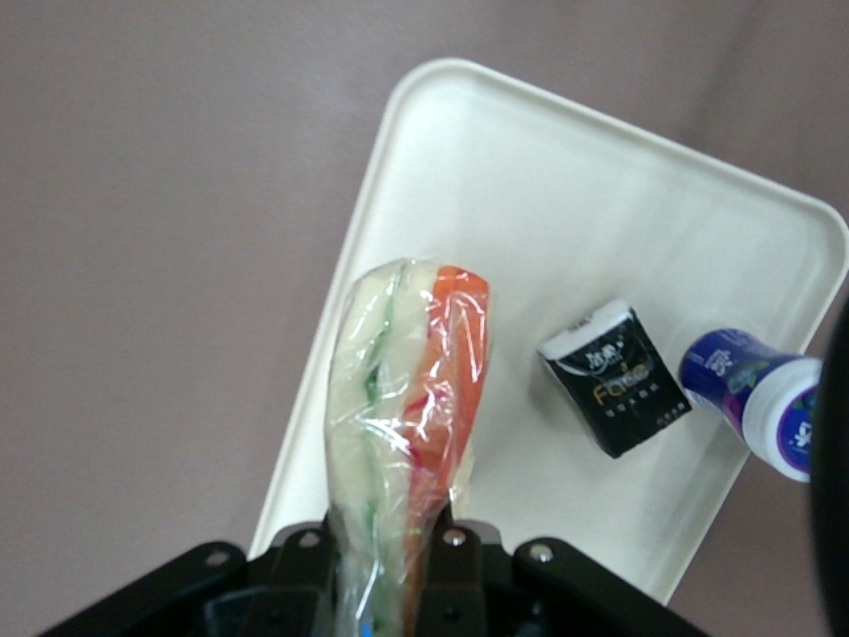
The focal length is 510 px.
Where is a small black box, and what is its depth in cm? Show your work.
Pixel: (614, 377)
Edge pixels: (581, 323), (652, 436)
Size in pixels = √((652 − 581)² + (436 − 323)²) = 133 px
Real size ≈ 7.4 cm
Distance from the camera = focal length × real size ÷ size in pixels = 510 × 7.4 ÷ 133 = 28.4 cm
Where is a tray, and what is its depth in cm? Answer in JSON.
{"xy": [531, 239], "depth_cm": 28.1}
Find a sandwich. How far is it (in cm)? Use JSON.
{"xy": [405, 398], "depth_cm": 13.1}
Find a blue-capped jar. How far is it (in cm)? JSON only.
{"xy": [763, 398], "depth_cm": 23.0}
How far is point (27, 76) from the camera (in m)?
0.26
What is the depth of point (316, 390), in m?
0.30
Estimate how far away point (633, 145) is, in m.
0.27
